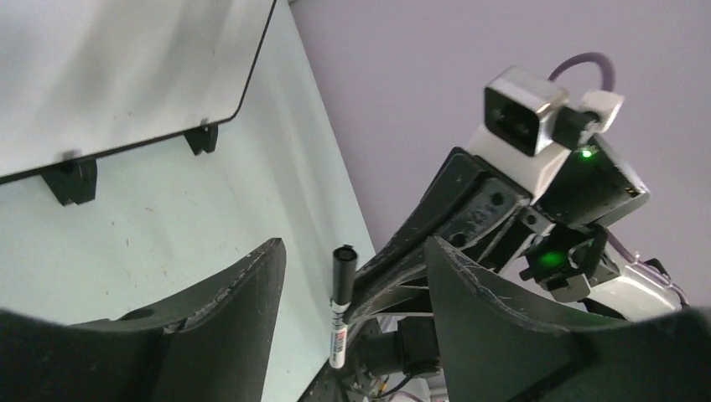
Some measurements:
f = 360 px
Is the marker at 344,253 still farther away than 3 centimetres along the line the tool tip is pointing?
no

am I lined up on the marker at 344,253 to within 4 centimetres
yes

